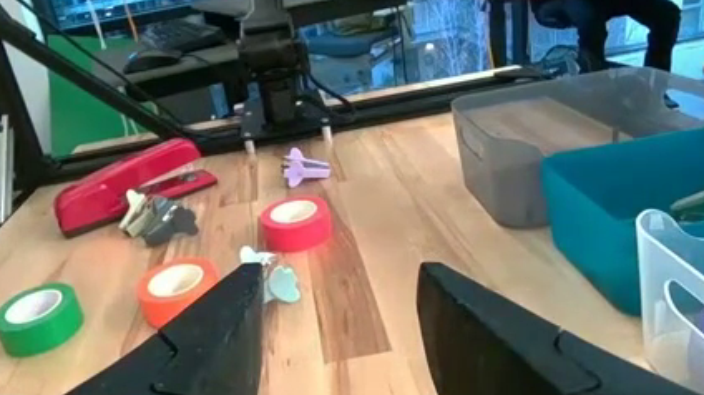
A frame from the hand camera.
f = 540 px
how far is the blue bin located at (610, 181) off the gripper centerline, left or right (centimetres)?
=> Estimate: 23.0 centimetres to the right.
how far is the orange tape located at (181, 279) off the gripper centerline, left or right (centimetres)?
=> Estimate: 10.3 centimetres to the left.
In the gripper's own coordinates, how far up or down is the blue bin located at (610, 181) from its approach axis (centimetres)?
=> You'd move 8.2 centimetres down.
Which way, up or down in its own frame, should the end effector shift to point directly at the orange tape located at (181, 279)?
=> Shift down.
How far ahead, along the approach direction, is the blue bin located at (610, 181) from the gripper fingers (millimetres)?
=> 292 millimetres more.
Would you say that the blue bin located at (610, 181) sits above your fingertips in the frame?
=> Yes.
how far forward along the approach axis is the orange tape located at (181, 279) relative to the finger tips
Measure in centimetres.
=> 27.6 centimetres along the approach axis.
